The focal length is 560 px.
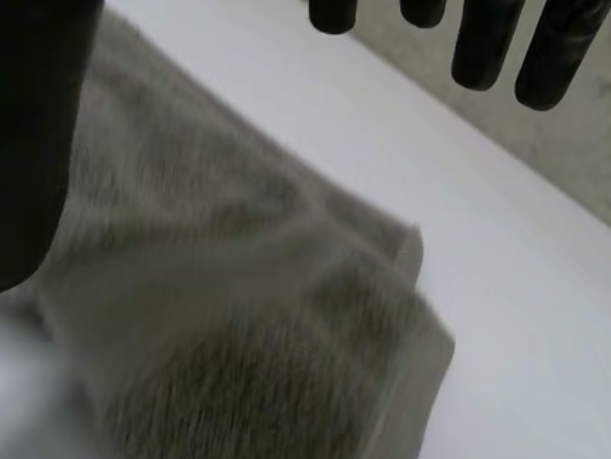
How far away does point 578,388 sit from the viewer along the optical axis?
372 millimetres

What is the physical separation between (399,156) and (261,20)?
0.635ft

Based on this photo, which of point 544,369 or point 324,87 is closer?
point 544,369

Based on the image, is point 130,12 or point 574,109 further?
point 574,109

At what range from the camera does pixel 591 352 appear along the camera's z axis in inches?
16.02

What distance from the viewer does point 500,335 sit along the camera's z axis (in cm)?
37.6

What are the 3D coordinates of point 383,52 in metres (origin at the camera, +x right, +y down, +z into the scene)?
(0.086, -0.195, 0.613)

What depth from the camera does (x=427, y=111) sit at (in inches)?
22.56

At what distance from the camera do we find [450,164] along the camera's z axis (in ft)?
1.68

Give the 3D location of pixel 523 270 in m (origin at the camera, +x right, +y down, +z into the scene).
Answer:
(0.174, 0.032, 0.444)

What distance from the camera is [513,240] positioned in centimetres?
46.9

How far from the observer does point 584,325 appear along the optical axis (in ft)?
1.40

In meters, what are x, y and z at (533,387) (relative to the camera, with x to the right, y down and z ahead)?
(0.145, 0.100, 0.354)

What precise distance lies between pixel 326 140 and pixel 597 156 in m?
0.30

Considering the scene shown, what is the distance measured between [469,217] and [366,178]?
0.10m

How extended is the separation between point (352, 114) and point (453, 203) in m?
0.12

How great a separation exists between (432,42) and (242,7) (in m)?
0.20

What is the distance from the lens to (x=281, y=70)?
0.48 metres

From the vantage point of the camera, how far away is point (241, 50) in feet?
1.57

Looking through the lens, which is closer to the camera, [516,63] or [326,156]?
[326,156]

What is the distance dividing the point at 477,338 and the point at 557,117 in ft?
1.02
